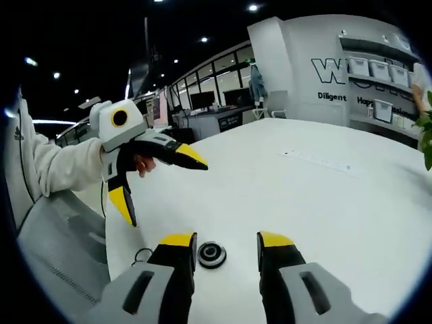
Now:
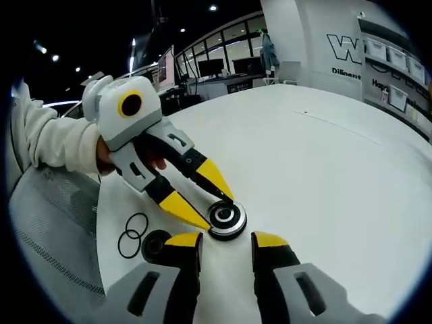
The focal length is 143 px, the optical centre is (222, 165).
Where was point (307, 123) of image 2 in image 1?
[285, 166]
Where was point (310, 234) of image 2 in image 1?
hidden
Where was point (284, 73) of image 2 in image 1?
[272, 103]
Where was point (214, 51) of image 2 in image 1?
[206, 82]
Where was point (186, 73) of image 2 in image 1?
[179, 104]
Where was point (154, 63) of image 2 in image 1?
[149, 92]
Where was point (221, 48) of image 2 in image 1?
[212, 78]
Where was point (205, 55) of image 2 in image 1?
[197, 87]
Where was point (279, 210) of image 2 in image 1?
[251, 247]
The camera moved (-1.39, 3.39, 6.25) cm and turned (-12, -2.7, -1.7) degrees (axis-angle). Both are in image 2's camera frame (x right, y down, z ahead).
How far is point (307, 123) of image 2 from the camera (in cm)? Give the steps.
Same point in image 1: (285, 166)
Lens distortion: too large to triangulate
Estimated depth: about 30.6 cm
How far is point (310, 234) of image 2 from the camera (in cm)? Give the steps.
Same point in image 1: hidden, so can't triangulate
Estimated depth: about 11.4 cm
